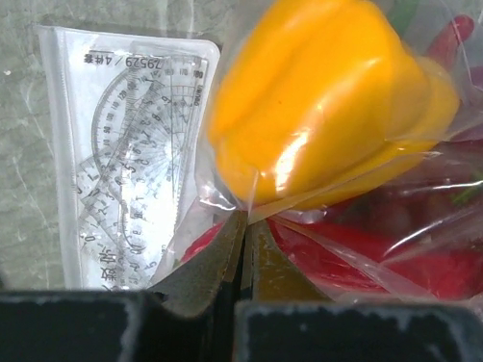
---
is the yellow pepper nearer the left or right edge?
right

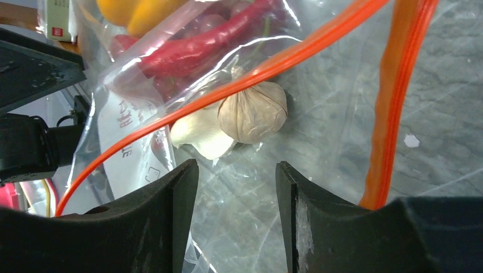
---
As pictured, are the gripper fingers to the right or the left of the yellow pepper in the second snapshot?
right

